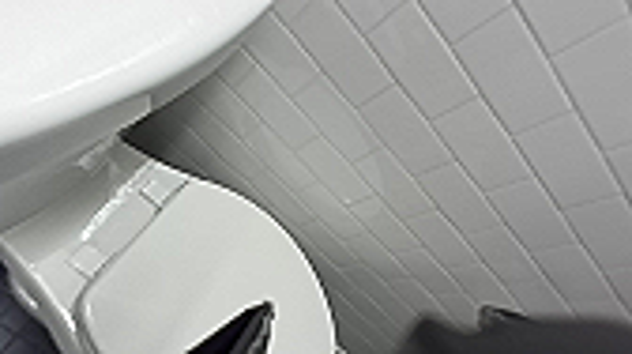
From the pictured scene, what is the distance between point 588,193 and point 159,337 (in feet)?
2.09

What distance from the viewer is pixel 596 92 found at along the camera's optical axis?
382 mm

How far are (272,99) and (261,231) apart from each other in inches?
10.32

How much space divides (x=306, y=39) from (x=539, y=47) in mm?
285

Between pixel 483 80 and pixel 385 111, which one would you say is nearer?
pixel 483 80

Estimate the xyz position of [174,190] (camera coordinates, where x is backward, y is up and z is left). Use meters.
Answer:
(-0.594, -0.007, 0.240)

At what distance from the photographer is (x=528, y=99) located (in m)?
0.41

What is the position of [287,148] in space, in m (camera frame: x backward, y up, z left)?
(-0.608, 0.068, 0.042)

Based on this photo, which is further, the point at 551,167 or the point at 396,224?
the point at 396,224

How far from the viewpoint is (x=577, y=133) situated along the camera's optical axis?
0.42 meters

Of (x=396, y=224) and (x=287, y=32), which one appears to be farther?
(x=396, y=224)

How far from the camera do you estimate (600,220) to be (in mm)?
476

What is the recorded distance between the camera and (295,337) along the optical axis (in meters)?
0.64

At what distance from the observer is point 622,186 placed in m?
0.44

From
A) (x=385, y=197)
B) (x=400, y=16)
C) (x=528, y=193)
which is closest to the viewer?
(x=400, y=16)

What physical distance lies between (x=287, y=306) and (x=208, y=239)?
20.4cm

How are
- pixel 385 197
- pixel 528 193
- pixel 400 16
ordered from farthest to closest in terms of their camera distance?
pixel 385 197 → pixel 528 193 → pixel 400 16

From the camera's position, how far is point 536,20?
363 mm

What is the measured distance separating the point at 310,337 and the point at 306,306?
0.186ft

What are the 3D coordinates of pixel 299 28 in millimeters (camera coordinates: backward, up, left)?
(-468, 220, 17)

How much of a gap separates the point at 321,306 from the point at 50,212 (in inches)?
19.33

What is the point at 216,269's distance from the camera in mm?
587

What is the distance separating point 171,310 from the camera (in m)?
0.52
